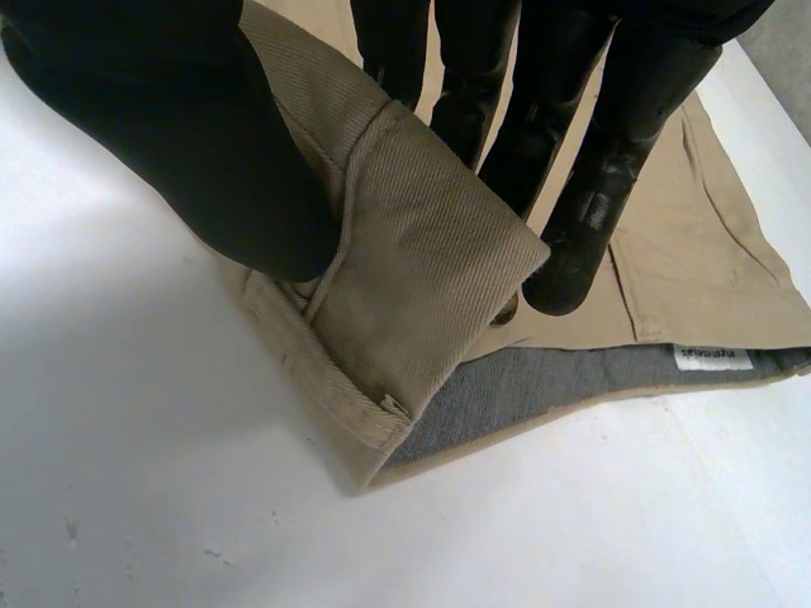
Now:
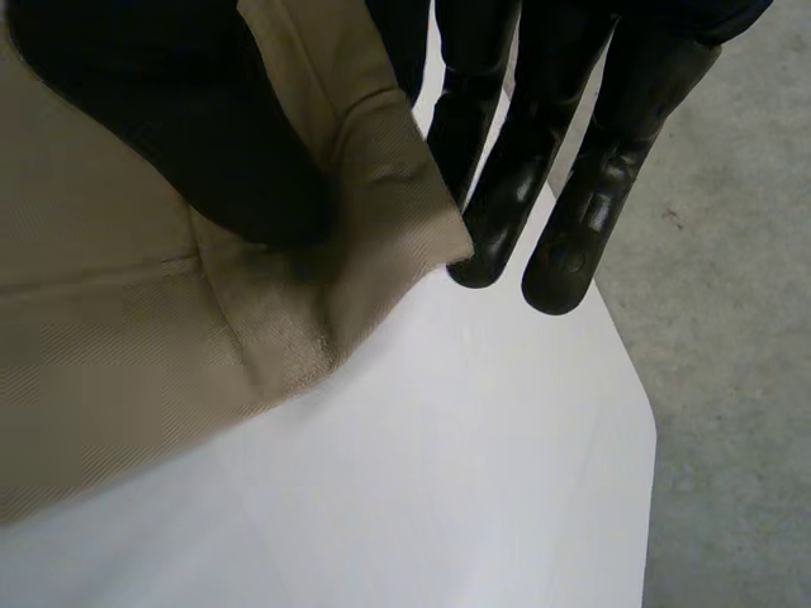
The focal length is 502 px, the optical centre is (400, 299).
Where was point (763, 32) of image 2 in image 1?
out of view
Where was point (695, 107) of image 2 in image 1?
out of view
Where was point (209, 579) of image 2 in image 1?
[728, 562]
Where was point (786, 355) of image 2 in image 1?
out of view
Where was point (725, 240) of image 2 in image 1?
out of view
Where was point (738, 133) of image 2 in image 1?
out of view
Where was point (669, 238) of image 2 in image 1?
out of view
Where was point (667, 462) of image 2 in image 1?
out of view
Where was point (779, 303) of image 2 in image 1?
out of view
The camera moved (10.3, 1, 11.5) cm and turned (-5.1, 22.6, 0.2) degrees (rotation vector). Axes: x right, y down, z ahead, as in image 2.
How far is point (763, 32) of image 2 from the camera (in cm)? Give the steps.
Same point in image 1: out of view, so can't triangulate
Depth ≈ 47.1 cm
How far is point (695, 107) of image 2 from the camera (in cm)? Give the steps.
Same point in image 1: out of view, so can't triangulate
Depth ≈ 51.5 cm
